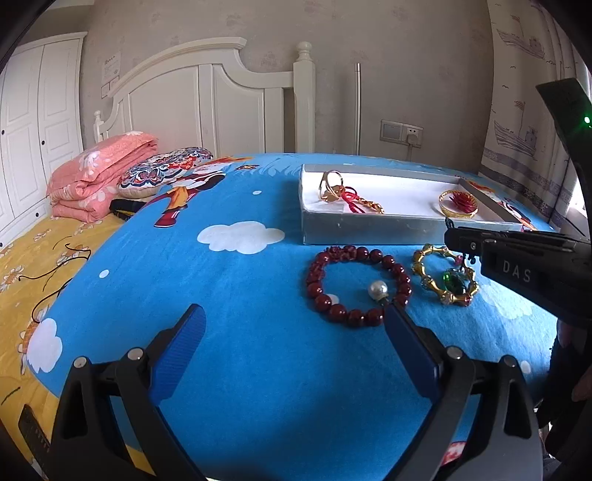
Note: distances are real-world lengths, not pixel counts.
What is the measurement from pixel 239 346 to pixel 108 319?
0.112 metres

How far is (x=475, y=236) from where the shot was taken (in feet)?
0.412

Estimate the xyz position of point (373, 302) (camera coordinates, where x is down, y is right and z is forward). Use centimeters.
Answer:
(4.1, 5.4, 15.0)

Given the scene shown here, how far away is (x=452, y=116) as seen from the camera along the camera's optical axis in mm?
654

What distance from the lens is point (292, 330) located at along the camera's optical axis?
13.2 cm

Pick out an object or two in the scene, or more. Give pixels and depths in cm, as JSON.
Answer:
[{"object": "patterned cushion", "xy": [163, 172], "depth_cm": 58.9}]

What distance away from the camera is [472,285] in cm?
14.4

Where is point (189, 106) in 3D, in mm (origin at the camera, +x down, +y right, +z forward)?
(-650, -500, 855)

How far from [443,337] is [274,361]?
0.109 metres

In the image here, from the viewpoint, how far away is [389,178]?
0.335 meters

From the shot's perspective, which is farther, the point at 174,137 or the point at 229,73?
the point at 174,137

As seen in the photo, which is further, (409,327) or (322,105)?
(322,105)

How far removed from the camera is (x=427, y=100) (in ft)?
2.162

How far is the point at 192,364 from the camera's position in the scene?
109mm

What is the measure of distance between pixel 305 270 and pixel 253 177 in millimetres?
261

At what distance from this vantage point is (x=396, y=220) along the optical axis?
0.190m

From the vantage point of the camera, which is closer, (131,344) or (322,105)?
(131,344)

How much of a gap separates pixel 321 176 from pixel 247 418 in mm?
317
